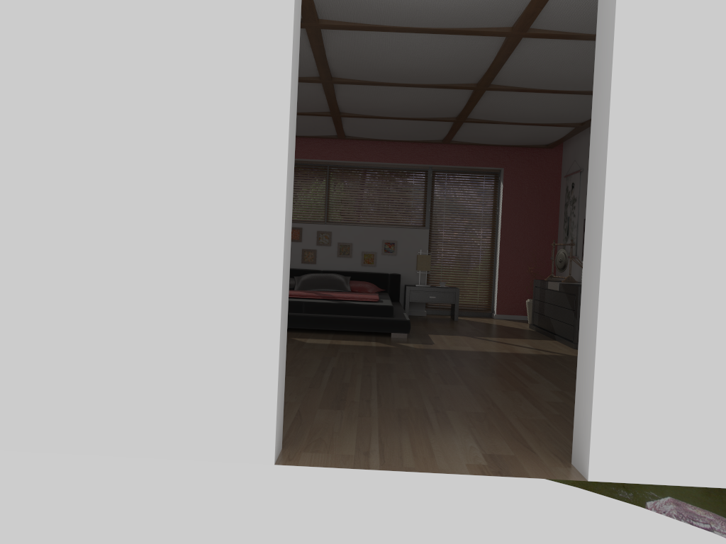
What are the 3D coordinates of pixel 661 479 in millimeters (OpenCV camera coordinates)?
(1135, 792, 2394)

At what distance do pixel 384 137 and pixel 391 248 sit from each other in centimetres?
151

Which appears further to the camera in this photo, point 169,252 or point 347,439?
point 347,439

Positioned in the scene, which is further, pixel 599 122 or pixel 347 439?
pixel 347 439

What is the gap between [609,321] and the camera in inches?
93.7

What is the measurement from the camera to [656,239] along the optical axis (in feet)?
7.77

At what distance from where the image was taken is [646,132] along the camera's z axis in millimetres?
2357

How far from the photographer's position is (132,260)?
7.87 feet

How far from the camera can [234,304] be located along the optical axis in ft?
7.87

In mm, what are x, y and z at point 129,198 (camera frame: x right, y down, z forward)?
(-889, -279, 2393)

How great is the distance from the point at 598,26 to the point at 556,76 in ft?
8.80

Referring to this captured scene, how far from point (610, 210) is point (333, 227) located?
6465mm

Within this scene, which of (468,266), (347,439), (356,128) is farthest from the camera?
(468,266)

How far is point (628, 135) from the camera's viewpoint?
2.36 metres

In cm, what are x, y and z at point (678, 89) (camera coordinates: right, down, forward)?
(118, -68, 235)

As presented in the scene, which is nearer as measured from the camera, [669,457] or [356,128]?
[669,457]

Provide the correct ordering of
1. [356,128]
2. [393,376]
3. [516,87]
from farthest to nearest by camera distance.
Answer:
[356,128] → [516,87] → [393,376]

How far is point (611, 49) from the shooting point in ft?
7.77

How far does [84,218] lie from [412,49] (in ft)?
9.81

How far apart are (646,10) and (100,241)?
7.32ft

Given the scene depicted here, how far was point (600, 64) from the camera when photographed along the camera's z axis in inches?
97.8

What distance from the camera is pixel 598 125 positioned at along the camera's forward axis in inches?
97.4

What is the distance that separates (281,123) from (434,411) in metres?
1.79
